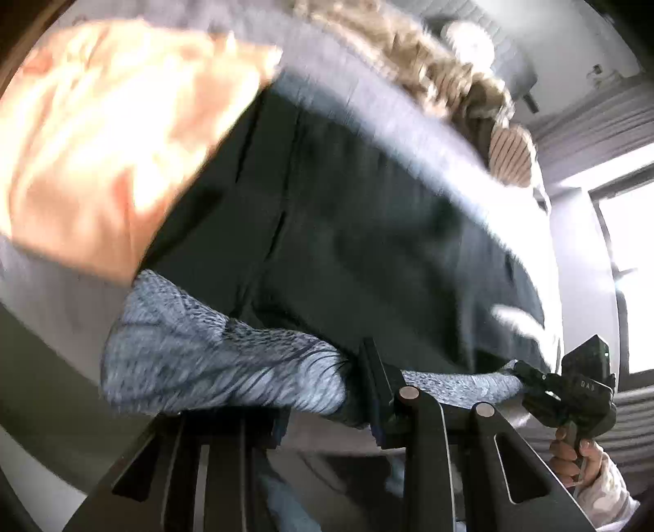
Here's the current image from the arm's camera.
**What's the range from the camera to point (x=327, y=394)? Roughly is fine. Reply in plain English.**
The depth of point (x=327, y=394) is 8 cm.

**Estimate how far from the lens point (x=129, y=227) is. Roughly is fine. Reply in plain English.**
Along the camera's viewing axis, point (x=129, y=227) is 10 cm out.

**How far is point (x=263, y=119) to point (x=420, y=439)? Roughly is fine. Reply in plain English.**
The estimated distance from point (x=420, y=439) to point (x=263, y=119) is 22 cm.

